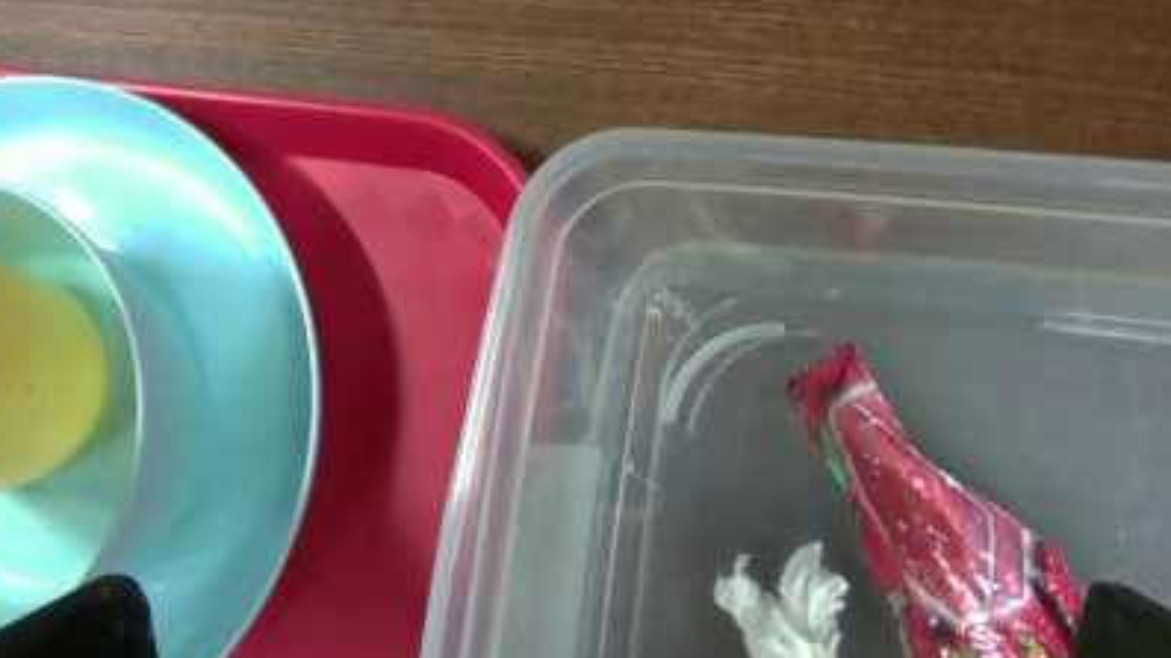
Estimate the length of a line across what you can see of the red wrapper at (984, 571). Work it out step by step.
Real size ≈ 3.8 cm
Edges: (892, 607), (1049, 547)
Size in pixels = √((1049 - 892)² + (607 - 547)²) = 168 px
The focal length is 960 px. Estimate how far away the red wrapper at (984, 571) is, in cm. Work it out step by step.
Distance from the camera = focal length · real size / size in pixels = 960 · 3.8 / 168 = 21.7 cm
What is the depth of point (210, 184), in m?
0.257
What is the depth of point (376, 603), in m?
0.250
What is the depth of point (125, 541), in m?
0.221
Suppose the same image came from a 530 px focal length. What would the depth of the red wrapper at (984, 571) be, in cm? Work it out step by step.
Distance from the camera = focal length · real size / size in pixels = 530 · 3.8 / 168 = 12.0 cm
